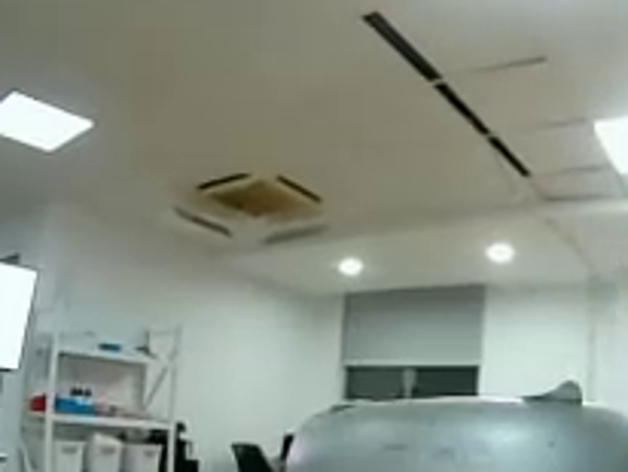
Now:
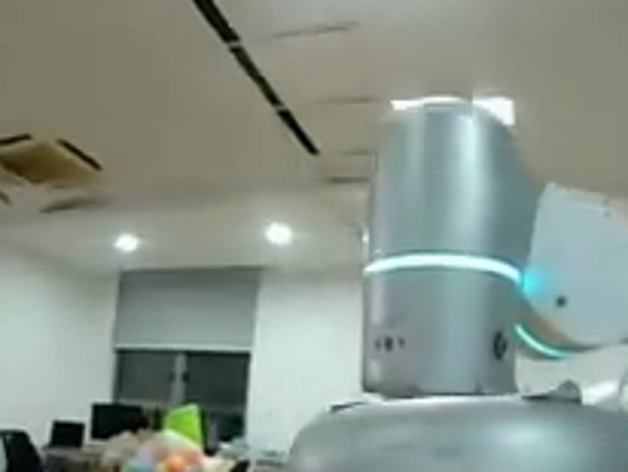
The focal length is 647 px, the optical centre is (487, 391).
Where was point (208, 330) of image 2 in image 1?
[436, 346]
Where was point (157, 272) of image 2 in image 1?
[381, 293]
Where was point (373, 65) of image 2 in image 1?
[570, 91]
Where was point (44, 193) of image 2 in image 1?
[264, 225]
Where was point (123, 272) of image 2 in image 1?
[348, 294]
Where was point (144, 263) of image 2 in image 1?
[368, 285]
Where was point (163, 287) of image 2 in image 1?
[388, 307]
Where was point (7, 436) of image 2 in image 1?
[239, 450]
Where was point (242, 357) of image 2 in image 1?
[471, 371]
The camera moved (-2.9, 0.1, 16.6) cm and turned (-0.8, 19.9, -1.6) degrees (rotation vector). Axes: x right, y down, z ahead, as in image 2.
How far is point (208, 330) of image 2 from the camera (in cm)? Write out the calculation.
In image 1: (436, 346)
Lens distortion: too large to triangulate
Estimated depth ≈ 526.0 cm
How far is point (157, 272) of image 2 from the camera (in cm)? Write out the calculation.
In image 1: (381, 293)
Lens distortion: too large to triangulate
Estimated depth ≈ 526.7 cm
